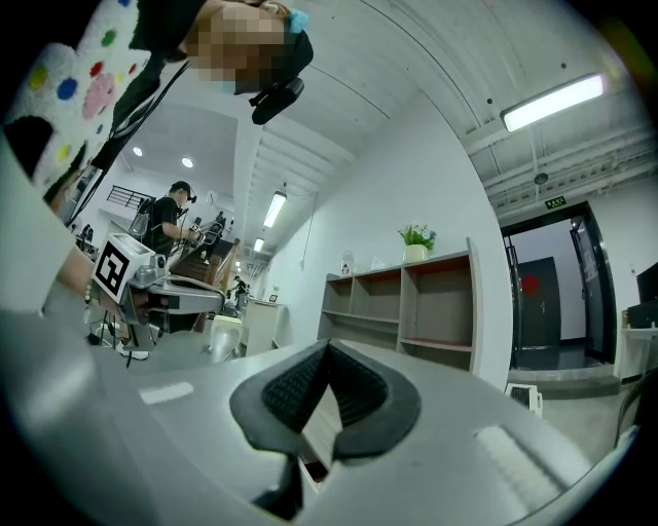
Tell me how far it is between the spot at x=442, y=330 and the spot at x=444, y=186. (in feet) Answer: 2.1 feet
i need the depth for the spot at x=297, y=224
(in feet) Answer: 9.4 feet
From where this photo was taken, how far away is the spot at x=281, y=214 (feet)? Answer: 10.2 feet
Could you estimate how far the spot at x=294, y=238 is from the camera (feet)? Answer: 8.9 feet
